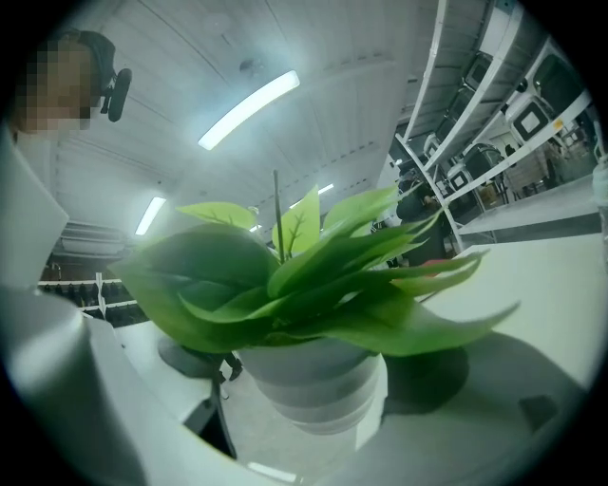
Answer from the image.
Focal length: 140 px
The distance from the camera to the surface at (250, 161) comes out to 2.08 m.
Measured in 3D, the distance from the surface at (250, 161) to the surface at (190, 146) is 0.94 m.
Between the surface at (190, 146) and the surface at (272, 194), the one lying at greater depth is the surface at (272, 194).
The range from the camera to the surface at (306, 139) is 2.07 m.
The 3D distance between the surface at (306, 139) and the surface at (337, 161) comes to 1.16 m.
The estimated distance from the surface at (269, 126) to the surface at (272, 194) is 1.70 m.
